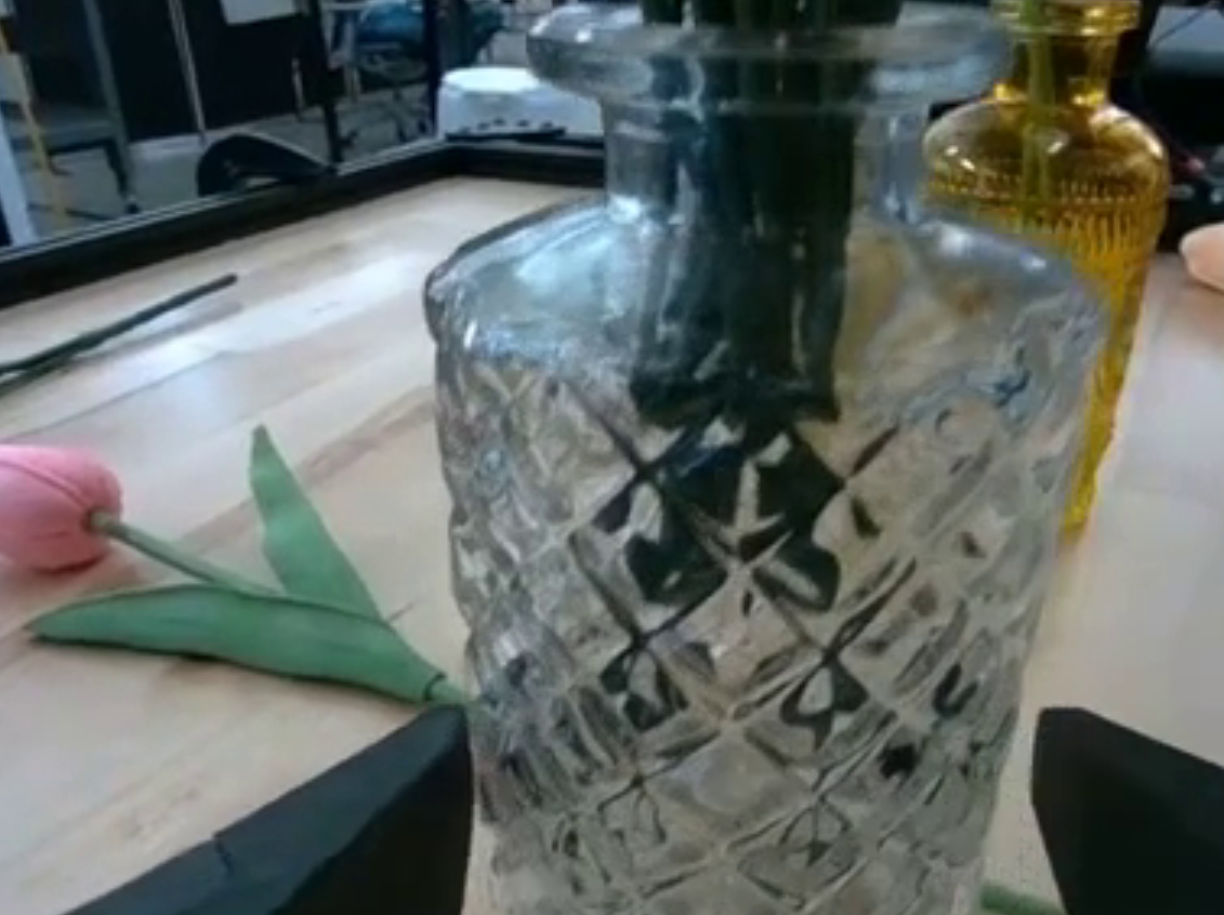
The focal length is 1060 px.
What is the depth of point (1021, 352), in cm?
7.5
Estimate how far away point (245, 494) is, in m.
0.304
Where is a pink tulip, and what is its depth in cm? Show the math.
Pixel: (24, 494)
Opposite edges: (17, 446), (17, 562)
Apparent size = 562 − 446 = 116 px
Real size ≈ 2.9 cm
Distance from the camera = focal length × real size / apparent size = 1060 × 2.9 / 116 = 26.5 cm
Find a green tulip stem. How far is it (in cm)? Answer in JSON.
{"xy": [105, 524], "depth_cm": 26.6}
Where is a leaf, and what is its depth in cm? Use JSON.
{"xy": [271, 634], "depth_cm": 23.1}
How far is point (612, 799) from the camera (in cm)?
8.8
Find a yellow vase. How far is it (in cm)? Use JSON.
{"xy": [1050, 167], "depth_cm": 24.2}
